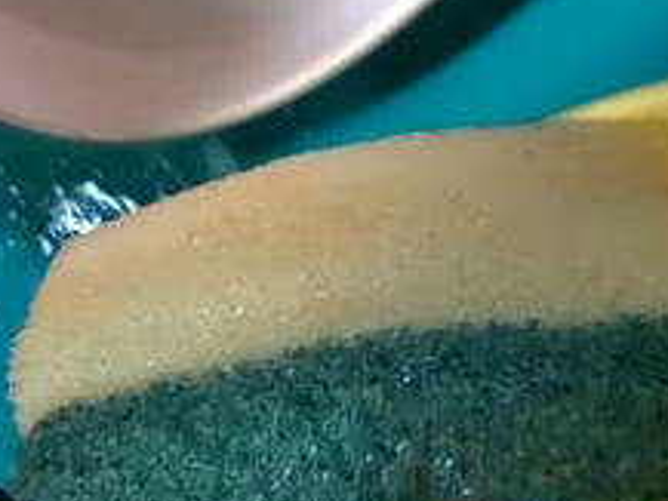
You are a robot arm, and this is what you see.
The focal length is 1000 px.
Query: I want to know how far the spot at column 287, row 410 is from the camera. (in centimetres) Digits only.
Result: 7.5
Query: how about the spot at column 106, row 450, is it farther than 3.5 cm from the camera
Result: Yep.
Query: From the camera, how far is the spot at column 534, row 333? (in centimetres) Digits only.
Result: 7.4
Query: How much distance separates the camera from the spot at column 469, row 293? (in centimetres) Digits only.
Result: 7.6
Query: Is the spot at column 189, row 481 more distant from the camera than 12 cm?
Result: Nope.
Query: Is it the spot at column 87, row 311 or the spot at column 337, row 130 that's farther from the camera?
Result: spot at column 337, row 130
